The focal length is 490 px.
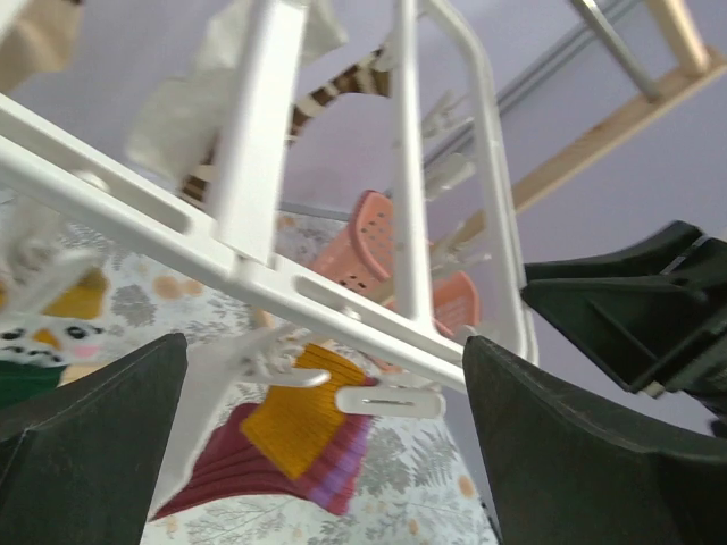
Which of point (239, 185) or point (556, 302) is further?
point (556, 302)

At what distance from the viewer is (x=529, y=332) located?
0.273 m

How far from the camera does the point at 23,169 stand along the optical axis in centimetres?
11.0

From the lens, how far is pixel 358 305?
7.18 inches

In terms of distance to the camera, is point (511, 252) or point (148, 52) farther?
point (148, 52)

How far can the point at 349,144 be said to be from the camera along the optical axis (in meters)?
0.907

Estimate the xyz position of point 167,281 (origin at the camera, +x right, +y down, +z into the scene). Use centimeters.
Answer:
(-27.5, 1.2, 66.6)

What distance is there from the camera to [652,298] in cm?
27.9

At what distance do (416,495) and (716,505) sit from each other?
0.803m

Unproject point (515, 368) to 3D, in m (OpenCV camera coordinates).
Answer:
(0.034, 0.022, 0.111)

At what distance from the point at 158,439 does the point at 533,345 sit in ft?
0.675

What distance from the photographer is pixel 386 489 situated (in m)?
0.746

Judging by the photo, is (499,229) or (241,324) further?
(241,324)

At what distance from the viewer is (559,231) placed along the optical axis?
0.906 meters

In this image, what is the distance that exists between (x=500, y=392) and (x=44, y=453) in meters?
0.094

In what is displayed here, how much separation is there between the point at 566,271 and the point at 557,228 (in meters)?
0.638

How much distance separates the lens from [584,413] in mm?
87

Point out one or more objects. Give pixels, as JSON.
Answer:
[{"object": "maroon sock", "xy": [240, 468]}]
